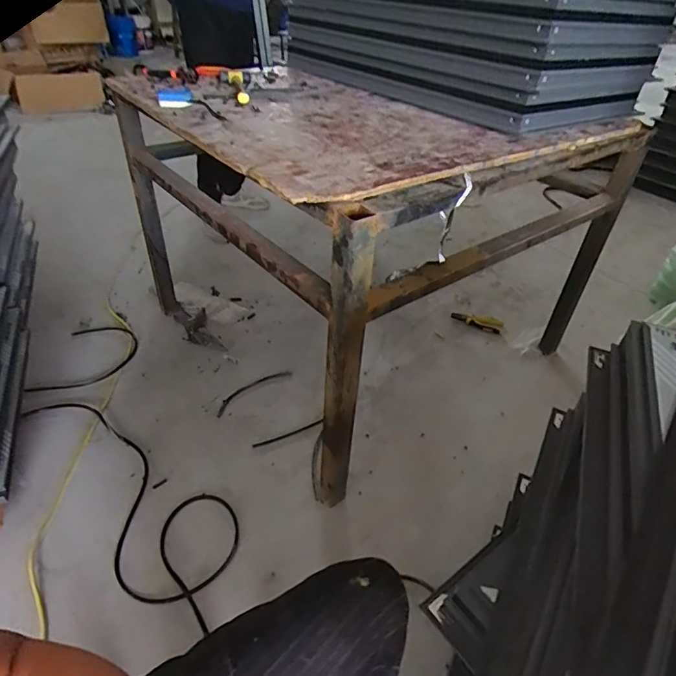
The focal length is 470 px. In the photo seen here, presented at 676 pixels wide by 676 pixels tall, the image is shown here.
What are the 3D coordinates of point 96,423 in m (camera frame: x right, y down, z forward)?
(-0.633, 0.223, 1.226)

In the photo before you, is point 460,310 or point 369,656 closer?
point 369,656

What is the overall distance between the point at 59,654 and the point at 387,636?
333 mm

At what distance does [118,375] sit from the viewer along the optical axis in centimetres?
137.4

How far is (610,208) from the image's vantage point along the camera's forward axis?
1.22 m

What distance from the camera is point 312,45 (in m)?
1.29

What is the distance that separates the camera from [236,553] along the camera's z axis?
1013 mm

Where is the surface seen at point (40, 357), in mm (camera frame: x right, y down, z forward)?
(-851, 57, 1341)

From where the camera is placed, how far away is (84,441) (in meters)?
1.18

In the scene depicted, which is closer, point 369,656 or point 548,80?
point 369,656

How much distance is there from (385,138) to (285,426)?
77.6cm

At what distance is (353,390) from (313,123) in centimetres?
54.6

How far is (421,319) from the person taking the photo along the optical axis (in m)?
1.71

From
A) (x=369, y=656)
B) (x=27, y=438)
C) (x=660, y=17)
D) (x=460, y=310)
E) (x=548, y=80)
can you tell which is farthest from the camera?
(x=460, y=310)

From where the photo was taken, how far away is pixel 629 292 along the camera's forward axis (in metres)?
1.88

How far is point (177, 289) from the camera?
1.66 metres

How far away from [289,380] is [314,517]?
437 mm

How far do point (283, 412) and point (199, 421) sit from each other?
0.23m

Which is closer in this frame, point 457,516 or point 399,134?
point 399,134

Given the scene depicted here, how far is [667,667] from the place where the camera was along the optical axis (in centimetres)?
23.6

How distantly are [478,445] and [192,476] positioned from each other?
2.472 feet

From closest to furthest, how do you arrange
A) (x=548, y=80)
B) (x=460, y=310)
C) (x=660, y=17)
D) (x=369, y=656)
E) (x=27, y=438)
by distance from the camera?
(x=369, y=656)
(x=548, y=80)
(x=660, y=17)
(x=27, y=438)
(x=460, y=310)

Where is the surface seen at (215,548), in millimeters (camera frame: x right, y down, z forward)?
(-265, 455, 1012)
